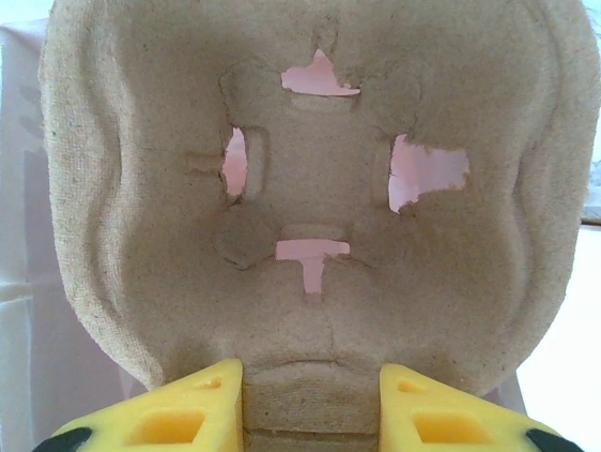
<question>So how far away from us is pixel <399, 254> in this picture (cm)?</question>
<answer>Maybe 11.5 cm.</answer>
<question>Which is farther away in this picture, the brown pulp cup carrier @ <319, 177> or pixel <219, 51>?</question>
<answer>The brown pulp cup carrier @ <319, 177> sits farther back.</answer>
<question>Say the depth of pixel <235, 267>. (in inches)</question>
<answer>Pixel <235, 267> sits about 4.4 in away.</answer>
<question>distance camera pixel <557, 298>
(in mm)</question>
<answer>Roughly 84 mm.</answer>
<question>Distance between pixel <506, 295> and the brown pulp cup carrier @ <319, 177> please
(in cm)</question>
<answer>They're about 5.7 cm apart.</answer>
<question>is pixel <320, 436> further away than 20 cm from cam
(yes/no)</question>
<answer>No</answer>
